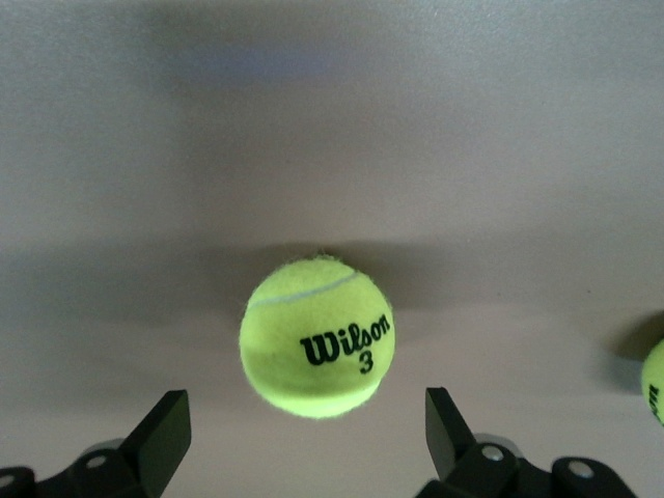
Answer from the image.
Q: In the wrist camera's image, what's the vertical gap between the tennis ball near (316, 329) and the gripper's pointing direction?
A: Up: 3.2 centimetres.
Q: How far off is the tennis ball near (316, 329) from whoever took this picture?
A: Around 14.8 centimetres.
